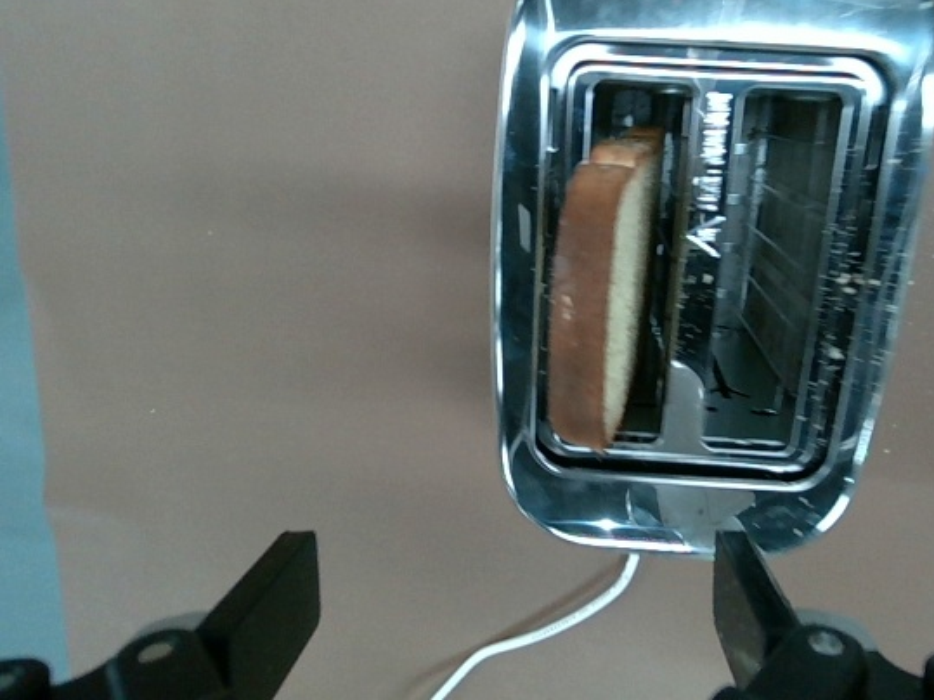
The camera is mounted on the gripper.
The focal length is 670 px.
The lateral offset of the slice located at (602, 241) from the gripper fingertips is 23 mm to the right.
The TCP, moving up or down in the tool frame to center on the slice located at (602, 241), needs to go 73 mm up.
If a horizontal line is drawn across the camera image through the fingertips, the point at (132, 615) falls below it.
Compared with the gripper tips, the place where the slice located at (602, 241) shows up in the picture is higher.
